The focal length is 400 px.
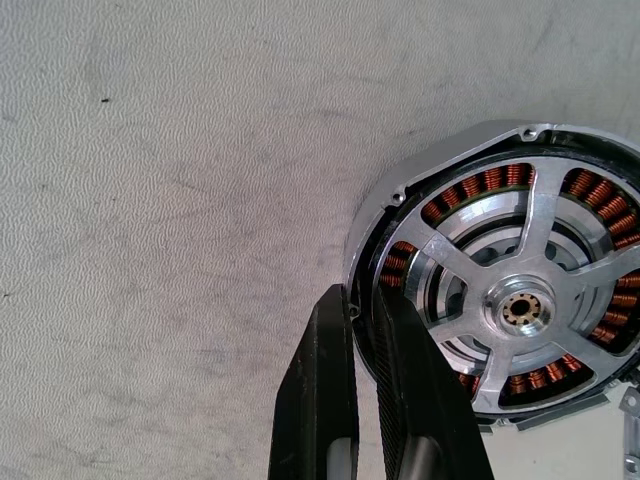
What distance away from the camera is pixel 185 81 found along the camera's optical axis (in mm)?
100

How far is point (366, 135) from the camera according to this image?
11.4 centimetres

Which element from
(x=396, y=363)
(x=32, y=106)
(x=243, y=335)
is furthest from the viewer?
(x=243, y=335)

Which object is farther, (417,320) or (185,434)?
(185,434)

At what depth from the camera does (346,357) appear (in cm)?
7.1

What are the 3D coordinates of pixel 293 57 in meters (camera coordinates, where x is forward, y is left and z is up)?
(0.103, 0.006, 0.048)

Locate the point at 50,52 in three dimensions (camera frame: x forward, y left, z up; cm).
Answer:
(9.3, 6.3, 4.5)

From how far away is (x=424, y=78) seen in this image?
11.3 cm

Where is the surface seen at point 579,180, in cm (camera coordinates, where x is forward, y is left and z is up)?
(9.2, -6.2, 1.4)

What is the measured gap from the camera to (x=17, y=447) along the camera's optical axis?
0.125 meters

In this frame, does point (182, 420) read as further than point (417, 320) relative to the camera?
Yes

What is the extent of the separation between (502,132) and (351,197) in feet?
0.149

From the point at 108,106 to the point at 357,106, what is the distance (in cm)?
6.6

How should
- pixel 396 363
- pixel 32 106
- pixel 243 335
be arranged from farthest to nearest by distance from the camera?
pixel 243 335
pixel 32 106
pixel 396 363

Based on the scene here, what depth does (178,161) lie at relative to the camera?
108 millimetres

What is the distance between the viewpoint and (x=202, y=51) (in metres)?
0.099

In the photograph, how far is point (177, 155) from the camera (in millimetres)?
107

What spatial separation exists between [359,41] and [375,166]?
3.4cm

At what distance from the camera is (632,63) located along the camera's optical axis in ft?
0.423

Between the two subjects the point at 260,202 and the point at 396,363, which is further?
the point at 260,202

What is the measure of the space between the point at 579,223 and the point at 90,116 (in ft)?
0.411

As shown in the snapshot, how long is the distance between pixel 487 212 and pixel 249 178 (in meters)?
0.063

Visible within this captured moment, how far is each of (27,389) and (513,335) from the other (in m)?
0.142
